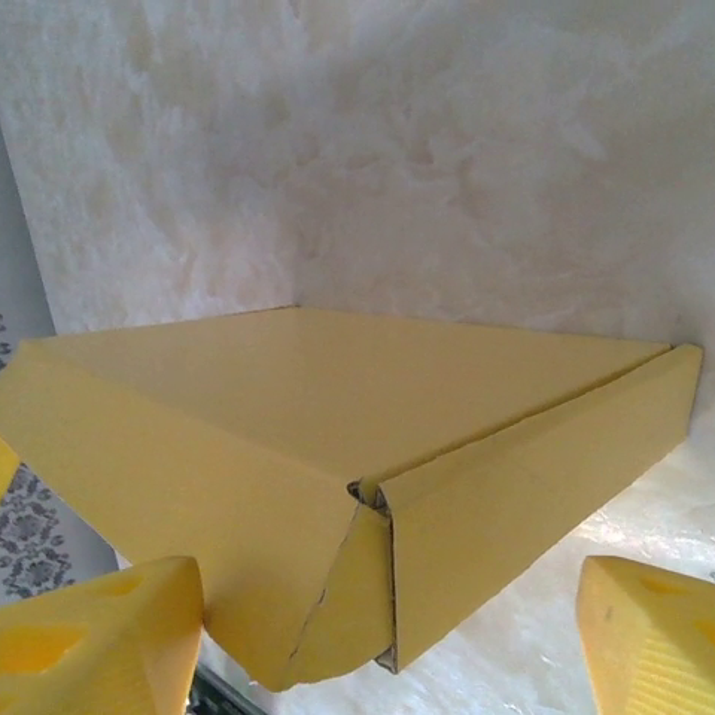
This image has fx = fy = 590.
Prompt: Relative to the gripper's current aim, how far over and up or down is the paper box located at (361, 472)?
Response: left 5mm, then up 18mm

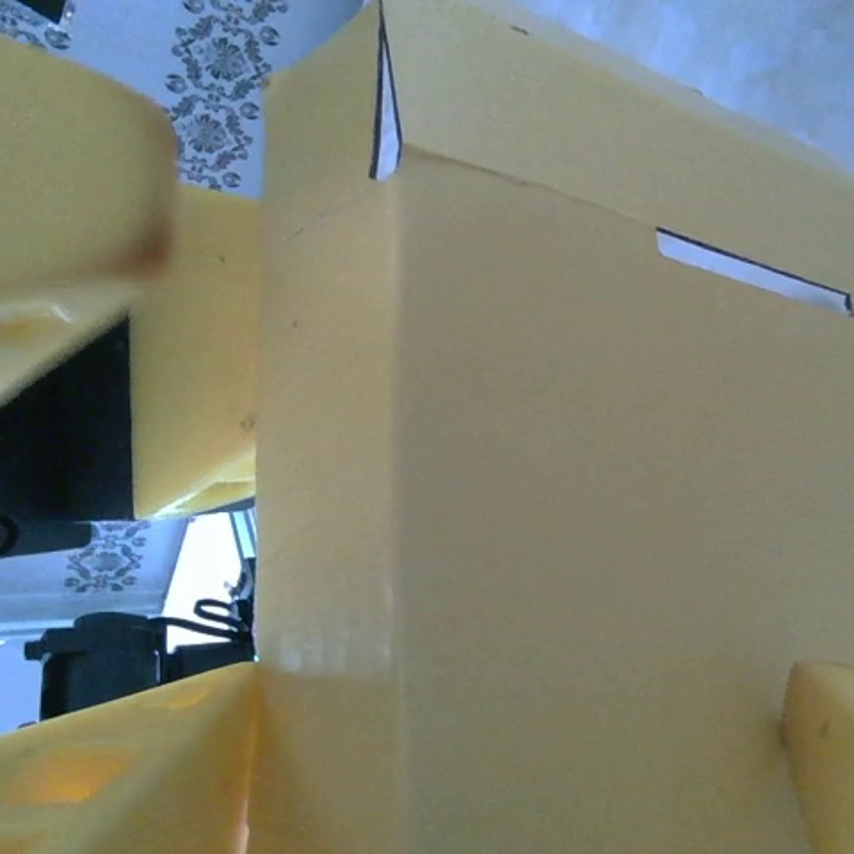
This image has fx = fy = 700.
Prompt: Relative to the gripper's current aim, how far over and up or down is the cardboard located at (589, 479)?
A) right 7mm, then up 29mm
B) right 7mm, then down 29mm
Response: A

